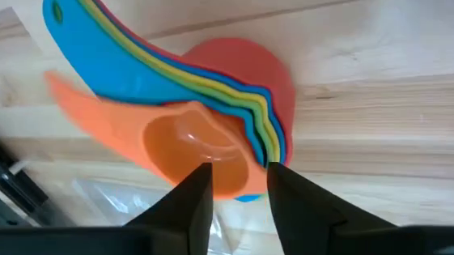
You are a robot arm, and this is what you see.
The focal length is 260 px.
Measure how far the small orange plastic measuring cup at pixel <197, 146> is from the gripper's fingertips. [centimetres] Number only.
4.4

